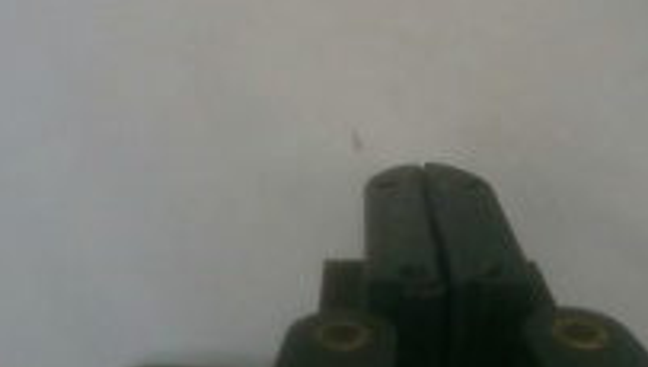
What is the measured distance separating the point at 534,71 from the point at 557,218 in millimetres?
27

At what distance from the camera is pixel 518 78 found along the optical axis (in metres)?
0.13

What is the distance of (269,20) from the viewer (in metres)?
0.14

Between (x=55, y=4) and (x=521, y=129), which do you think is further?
(x=55, y=4)

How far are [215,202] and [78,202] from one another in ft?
0.10

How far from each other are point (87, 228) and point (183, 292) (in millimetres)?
24

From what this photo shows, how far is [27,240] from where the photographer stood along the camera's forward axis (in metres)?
0.14

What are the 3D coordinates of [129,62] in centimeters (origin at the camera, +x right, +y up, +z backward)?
(-4.0, 2.5, -14.4)

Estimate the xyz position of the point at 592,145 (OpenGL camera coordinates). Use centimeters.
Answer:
(4.8, 0.7, -12.1)

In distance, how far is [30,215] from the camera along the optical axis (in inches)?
5.69

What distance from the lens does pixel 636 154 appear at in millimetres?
119

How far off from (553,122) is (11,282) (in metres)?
0.11

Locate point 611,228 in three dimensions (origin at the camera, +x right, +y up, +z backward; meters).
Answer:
(0.050, -0.008, -0.119)

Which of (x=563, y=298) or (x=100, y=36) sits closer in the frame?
(x=563, y=298)

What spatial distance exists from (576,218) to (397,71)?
0.139 ft

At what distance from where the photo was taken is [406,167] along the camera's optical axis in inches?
4.92

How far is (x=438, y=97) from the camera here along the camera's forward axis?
0.13 m

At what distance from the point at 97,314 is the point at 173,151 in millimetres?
35

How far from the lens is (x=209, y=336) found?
133 millimetres

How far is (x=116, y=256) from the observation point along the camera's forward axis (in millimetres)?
139
